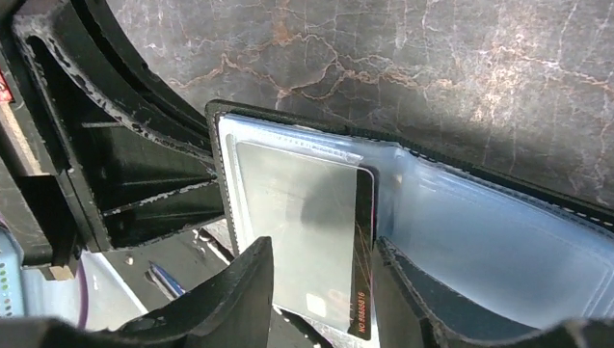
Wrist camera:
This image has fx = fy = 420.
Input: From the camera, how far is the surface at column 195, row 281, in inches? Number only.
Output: 11.8
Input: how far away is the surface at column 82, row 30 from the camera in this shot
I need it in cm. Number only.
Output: 13.8
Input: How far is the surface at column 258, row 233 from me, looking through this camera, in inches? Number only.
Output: 6.7
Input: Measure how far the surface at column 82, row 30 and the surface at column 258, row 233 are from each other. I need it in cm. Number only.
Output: 9.3
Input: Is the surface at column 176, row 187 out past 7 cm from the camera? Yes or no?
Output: Yes
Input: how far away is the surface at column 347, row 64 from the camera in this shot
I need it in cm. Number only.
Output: 17.6
